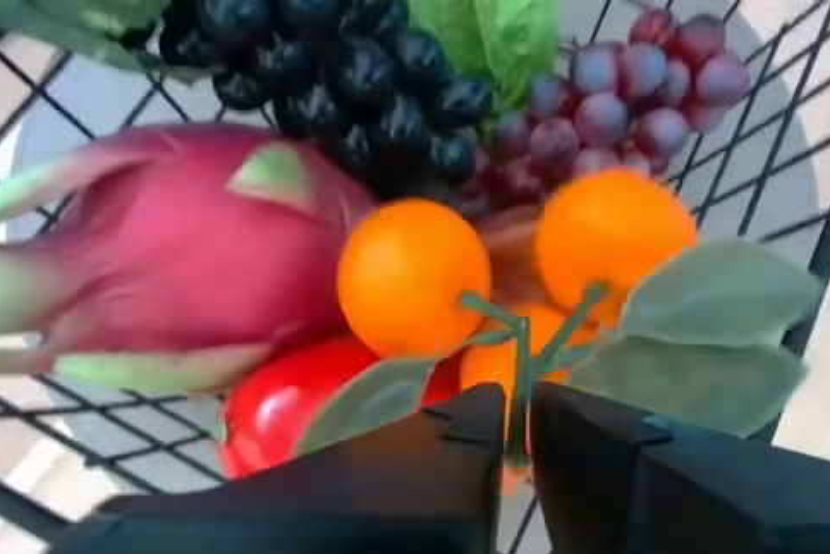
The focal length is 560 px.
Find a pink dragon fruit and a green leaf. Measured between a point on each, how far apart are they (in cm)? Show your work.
Pink dragon fruit: at (174, 284), depth ≈ 12.2 cm
Green leaf: at (727, 295), depth ≈ 11.1 cm
Gap across the image ≈ 11.7 cm
Depth gap = 12.2 − 11.1 = 1.1 cm
Straight-line distance = √(gap across the image² + depth gap²) = √(11.7² + 1.1²) = 11.8 cm
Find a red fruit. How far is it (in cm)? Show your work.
Location: (602, 112)
Opposite edges: (601, 93), (601, 147)
Span in the image = 147 − 93 = 54 px
True span ≈ 1.7 cm
Distance from the camera = focal length × true span / span in the image = 560 × 1.7 / 54 = 17.6 cm
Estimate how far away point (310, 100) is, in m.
0.153
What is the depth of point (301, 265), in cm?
13.4
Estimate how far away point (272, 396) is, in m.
0.126
